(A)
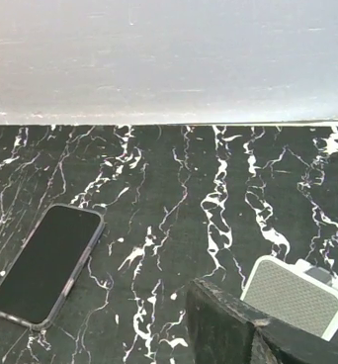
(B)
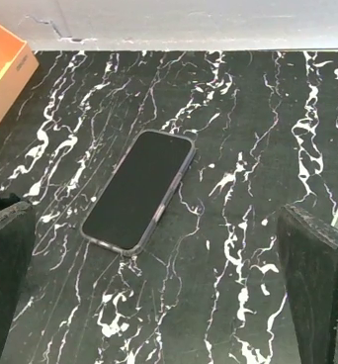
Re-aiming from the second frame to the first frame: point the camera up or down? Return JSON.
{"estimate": "up"}
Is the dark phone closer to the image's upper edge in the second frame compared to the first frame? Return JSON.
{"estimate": "yes"}
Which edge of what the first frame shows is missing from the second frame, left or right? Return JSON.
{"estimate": "right"}
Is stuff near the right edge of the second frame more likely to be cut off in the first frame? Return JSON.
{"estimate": "no"}
